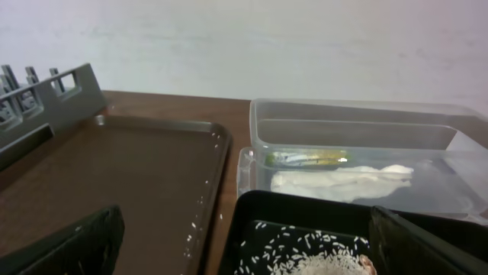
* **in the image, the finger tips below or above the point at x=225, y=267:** above
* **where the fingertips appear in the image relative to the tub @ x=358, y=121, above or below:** below
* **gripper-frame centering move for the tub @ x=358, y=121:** right by 17.7 cm, down by 6.5 cm
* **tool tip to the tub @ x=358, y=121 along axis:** 28.2 cm
